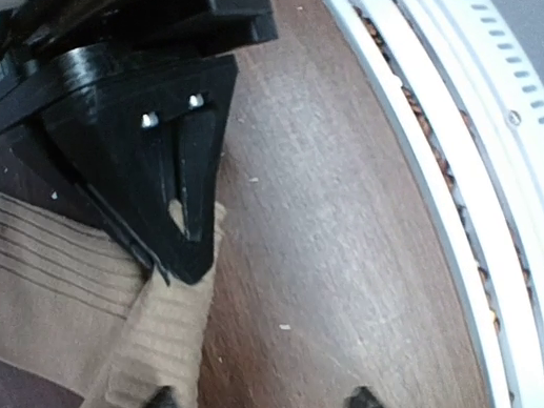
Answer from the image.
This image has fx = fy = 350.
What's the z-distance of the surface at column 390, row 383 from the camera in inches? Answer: 5.6
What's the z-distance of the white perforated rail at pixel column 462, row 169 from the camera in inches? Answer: 6.6
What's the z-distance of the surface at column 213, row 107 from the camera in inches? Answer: 4.5
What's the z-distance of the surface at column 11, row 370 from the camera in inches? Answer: 4.9
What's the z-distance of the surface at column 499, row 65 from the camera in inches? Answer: 7.2
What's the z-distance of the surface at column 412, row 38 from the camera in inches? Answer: 7.2
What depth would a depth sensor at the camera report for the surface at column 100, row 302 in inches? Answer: 5.3
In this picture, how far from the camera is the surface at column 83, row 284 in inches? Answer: 5.4
